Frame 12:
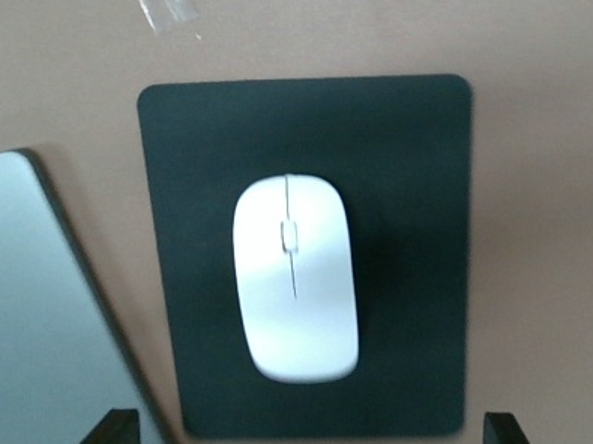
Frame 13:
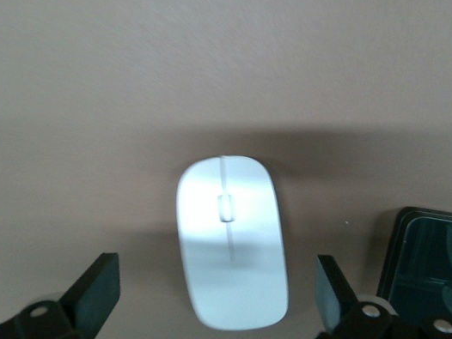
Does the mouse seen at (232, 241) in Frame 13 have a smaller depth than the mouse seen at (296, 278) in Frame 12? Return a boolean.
True

